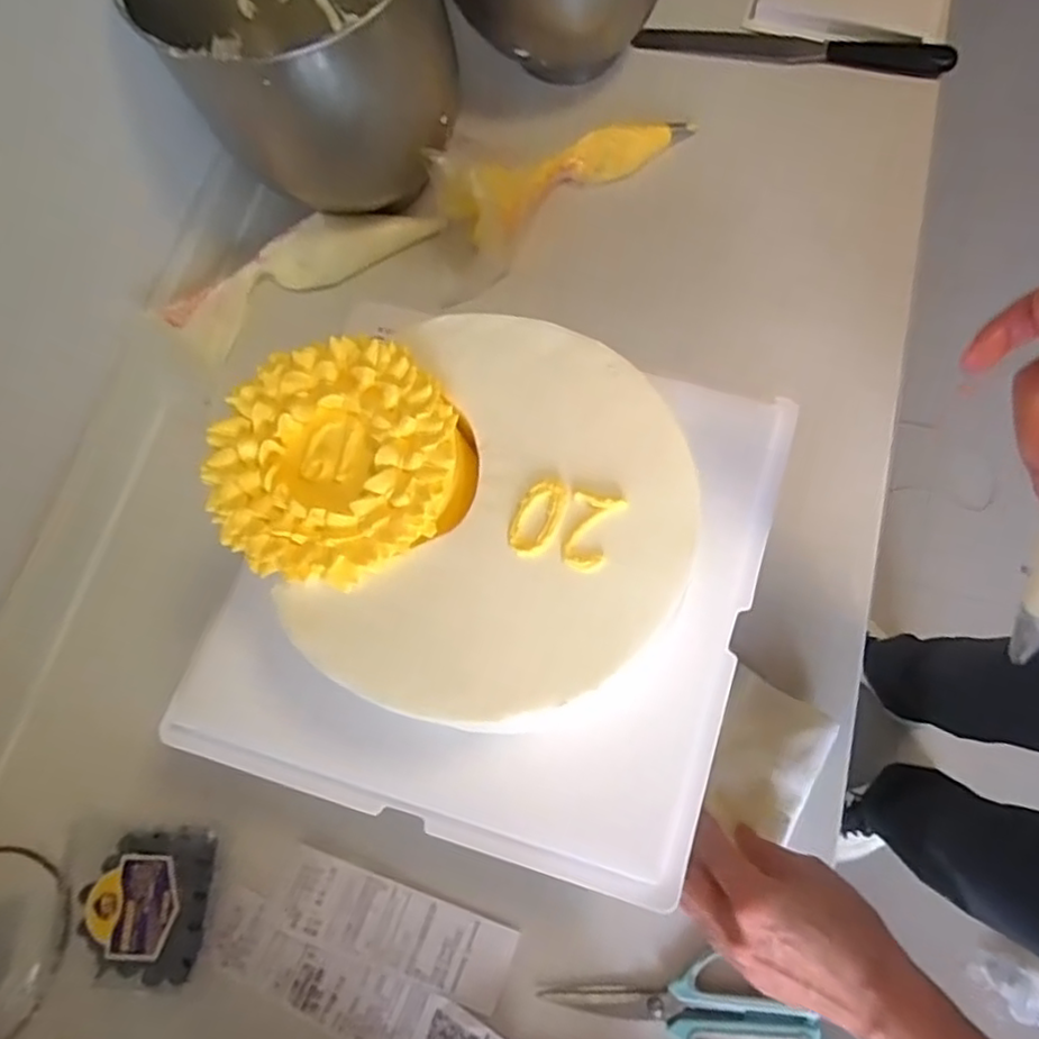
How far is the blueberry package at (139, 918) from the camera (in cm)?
50.2
